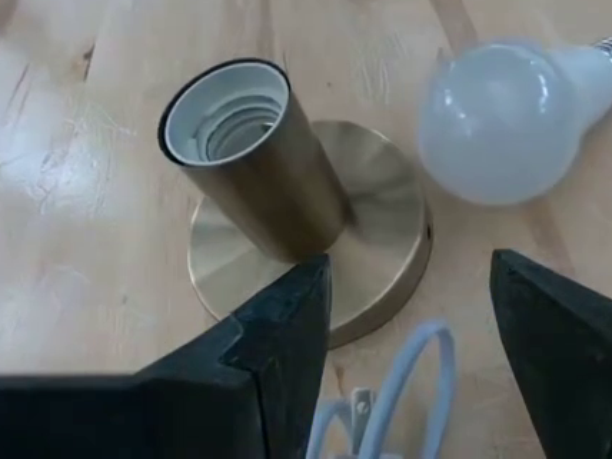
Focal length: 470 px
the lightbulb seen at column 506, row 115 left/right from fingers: right by 0.032 metres
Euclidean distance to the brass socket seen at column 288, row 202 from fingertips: 0.051 metres
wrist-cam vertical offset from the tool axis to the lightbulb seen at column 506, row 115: up by 0.029 metres
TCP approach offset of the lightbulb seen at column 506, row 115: 0.054 metres
